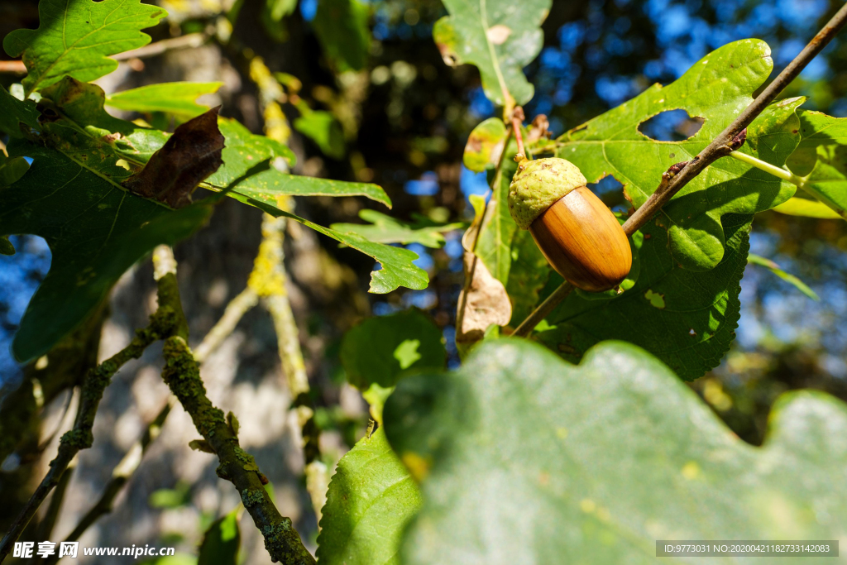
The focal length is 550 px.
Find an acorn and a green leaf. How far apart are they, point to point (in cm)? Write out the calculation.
Acorn: pixel (570, 223), depth ≈ 11.0 cm
Green leaf: pixel (719, 178), depth ≈ 10.7 cm
Offset across the image ≈ 2.9 cm
Depth offset = 11.0 - 10.7 = 0.3 cm
Total distance = √(offset across the image² + depth offset²) = √(2.9² + 0.3²) = 2.9 cm
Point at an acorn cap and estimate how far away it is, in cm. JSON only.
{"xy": [540, 187], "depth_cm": 11.4}
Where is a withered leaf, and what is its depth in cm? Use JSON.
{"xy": [181, 162], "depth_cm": 10.3}
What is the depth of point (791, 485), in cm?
6.8
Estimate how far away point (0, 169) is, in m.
0.106
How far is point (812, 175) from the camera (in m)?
0.109
